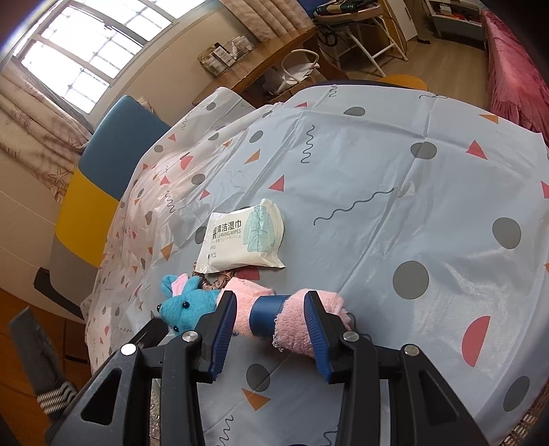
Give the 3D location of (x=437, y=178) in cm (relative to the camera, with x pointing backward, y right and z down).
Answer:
(-14.7, 15.9, -5.8)

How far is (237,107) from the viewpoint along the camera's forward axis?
53.2 centimetres

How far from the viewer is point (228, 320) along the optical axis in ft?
0.322

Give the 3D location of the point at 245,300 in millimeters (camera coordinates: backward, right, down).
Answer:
(-185, -22, 55)

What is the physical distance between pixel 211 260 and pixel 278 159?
17.1cm

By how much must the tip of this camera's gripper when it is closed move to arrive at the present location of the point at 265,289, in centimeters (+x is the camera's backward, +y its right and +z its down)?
(-6.9, -0.5, 1.1)

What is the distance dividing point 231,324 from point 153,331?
9.2 cm

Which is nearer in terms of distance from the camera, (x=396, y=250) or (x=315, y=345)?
(x=315, y=345)

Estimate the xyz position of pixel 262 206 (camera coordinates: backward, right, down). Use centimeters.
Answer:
(-22.6, -0.8, -3.5)

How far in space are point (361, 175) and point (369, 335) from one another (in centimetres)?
15.7

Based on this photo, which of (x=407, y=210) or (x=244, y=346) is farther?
(x=244, y=346)

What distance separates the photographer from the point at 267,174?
0.965 feet

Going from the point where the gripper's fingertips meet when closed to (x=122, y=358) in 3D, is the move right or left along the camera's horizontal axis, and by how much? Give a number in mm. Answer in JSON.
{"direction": "left", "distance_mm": 58}

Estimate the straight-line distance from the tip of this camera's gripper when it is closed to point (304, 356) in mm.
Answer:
85

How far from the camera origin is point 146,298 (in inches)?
14.58

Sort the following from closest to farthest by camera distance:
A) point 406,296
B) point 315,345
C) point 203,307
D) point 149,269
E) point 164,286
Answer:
1. point 315,345
2. point 406,296
3. point 203,307
4. point 164,286
5. point 149,269

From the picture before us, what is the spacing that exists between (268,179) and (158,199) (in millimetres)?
258

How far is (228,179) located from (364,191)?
0.769 feet

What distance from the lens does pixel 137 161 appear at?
70.4cm

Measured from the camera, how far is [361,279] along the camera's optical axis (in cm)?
16.5

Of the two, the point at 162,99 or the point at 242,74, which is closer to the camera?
the point at 242,74

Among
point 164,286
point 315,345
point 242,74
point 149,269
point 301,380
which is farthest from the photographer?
point 242,74

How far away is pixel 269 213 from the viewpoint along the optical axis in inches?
9.04

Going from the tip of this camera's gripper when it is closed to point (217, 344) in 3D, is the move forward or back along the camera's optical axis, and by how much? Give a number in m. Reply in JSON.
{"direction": "back", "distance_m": 0.052}

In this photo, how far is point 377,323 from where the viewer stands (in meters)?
0.143

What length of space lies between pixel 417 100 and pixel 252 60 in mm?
772

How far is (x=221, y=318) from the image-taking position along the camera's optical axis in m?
0.092
